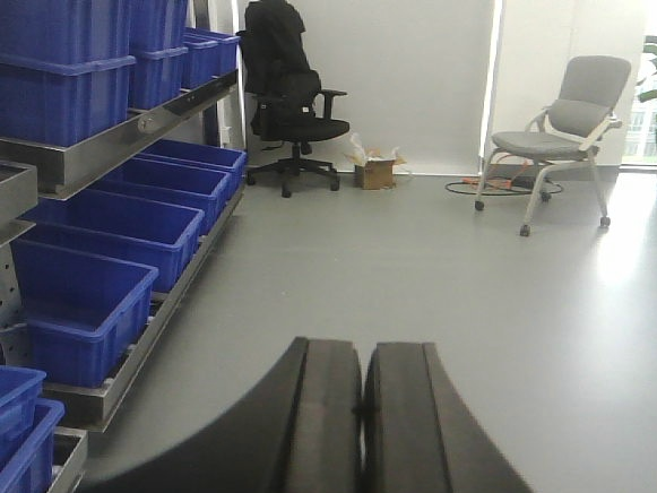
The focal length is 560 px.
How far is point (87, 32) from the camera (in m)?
1.14
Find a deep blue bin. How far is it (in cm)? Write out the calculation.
Position in the image: (57, 104)
Opposite edges: (67, 65), (67, 146)
Span in the image = 146 - 65 = 81 px
Physical span ≈ 16.0 cm
Distance from the camera = focal length × physical span / span in the image = 560 × 16.0 / 81 = 110.6 cm
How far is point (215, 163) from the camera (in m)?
2.75
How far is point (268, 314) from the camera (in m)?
2.07
